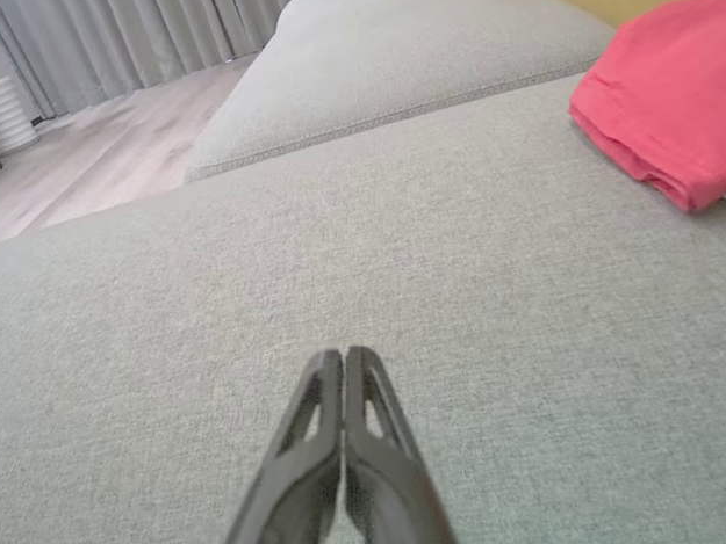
Now determine: the spot at pixel (444, 382) or the spot at pixel (717, 5), which is farther from the camera? Answer in a sentence. -> Of the spot at pixel (444, 382) and the spot at pixel (717, 5), the camera is farther from the spot at pixel (717, 5).
From the camera's viewpoint, is the spot at pixel (34, 195) closer in than the spot at pixel (520, 358)? Write 1 for yes and 0 for no. -> 0
camera to the spot at pixel (83, 156) distance pls
Answer in a sentence. -> Seen from the camera, the spot at pixel (83, 156) lies at a depth of 2.54 metres.
How far is the spot at pixel (520, 358) to the spot at pixel (182, 38)? Answer in a sentence. -> The vector from the spot at pixel (520, 358) to the spot at pixel (182, 38) has a length of 3.86 metres.
